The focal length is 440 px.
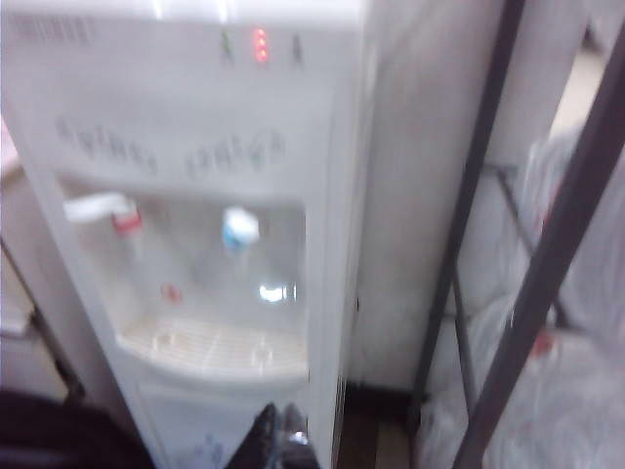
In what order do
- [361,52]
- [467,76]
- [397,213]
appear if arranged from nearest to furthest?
[361,52] < [467,76] < [397,213]

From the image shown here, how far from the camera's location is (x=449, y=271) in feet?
2.40

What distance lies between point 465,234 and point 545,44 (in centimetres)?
28.3

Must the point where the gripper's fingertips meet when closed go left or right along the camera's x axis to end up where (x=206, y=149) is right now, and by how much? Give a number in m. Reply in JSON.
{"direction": "left", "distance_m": 0.078}

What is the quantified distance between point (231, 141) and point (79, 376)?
0.56 metres

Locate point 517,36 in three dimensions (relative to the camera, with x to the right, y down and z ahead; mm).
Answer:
(231, -229, 519)

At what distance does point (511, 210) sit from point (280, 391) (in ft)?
1.13

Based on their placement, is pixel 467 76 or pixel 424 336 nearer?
pixel 467 76

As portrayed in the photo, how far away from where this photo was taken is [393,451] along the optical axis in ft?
3.28

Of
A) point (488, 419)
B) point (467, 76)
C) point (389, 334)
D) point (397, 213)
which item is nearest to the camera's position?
point (488, 419)

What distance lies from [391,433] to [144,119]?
36.75 inches

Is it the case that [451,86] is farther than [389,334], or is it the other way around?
[389,334]

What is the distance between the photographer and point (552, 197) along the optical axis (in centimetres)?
43.4

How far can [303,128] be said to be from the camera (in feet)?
1.06

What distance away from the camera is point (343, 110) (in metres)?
0.31

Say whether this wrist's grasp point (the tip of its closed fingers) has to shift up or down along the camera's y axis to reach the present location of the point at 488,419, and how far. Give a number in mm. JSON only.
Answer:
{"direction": "down", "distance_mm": 141}

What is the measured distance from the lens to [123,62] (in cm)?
31.6

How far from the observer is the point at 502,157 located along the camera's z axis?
61.0 cm

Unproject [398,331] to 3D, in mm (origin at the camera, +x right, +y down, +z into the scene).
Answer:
(159, 193, 872)

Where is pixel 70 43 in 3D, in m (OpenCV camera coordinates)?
(-0.175, -0.134, 0.315)

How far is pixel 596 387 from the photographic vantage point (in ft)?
1.46

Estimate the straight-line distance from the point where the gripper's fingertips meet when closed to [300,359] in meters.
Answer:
0.42

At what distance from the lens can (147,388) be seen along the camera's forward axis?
22.77 inches

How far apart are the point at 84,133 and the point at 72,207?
0.06 m

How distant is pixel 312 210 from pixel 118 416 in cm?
64.5

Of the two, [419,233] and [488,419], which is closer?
[488,419]

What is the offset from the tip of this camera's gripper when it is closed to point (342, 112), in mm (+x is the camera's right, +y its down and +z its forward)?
(26, -122, 218)
